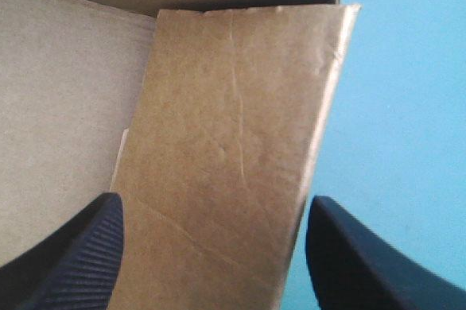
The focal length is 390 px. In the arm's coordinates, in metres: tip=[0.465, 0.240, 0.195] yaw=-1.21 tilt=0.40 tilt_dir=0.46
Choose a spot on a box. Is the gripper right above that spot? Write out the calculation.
Box: pixel (56, 24)
Going straight down, the gripper lands at: (215, 216)
Error right in the image ≈ -0.093 m
Error up in the image ≈ 0.087 m
Image right, in the arm's axes = (cos(yaw), sin(yaw)) = (cos(-1.21), sin(-1.21)) = (0.353, -0.936)
Image up, in the arm's axes = (-sin(yaw), cos(yaw)) = (0.936, 0.353)
Move = error right × image right + error up × image up = -0.093 × (0.353, -0.936) + 0.087 × (0.936, 0.353) = (0.049, 0.118) m
Target = tip + move = (0.465, 0.240) + (0.049, 0.118) = (0.514, 0.358) m
Length of the move = √(0.049² + 0.118²) = 0.128 m
Lined up (within 0.02 m)? 0.128 ≥ 0.02, so no
